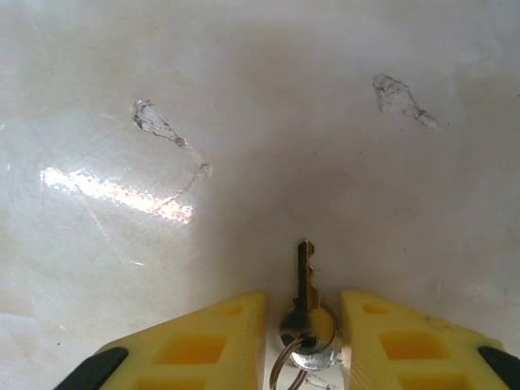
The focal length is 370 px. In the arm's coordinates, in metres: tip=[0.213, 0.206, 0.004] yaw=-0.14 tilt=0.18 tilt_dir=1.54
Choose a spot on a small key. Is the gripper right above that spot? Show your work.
Small key: pixel (311, 323)
Spot straight below the gripper: (304, 307)
Gap right in the image ≈ 0.002 m
Gap up in the image ≈ -0.001 m
Image right, in the arm's axes = (cos(yaw), sin(yaw)) = (cos(-0.14), sin(-0.14)) = (0.990, -0.140)
Image up, in the arm's axes = (-sin(yaw), cos(yaw)) = (0.140, 0.990)
Move = gap right · image right + gap up · image up = 0.002 · (0.990, -0.140) + (-0.001) · (0.140, 0.990) = (0.002, -0.001) m
New position = tip + move = (0.213, 0.206) + (0.002, -0.001) = (0.215, 0.205) m
Distance to move = √(0.002² + (-0.001)²) = 0.002 m
Lined up (within 0.02 m)? 0.002 < 0.02, so yes
